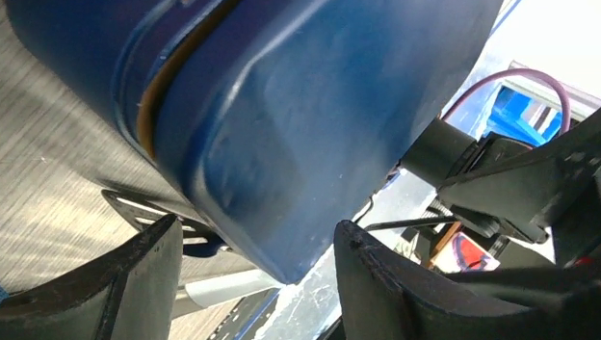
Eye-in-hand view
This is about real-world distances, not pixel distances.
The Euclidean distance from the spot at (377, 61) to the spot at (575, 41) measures 627 mm.
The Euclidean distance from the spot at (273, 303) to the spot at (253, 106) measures 385 mm.
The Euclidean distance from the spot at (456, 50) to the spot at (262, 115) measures 139 mm.
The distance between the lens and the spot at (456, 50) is 205 mm.
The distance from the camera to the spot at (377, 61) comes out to 137 mm.
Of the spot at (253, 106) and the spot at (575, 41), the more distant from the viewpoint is the spot at (575, 41).
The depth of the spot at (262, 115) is 102 mm.
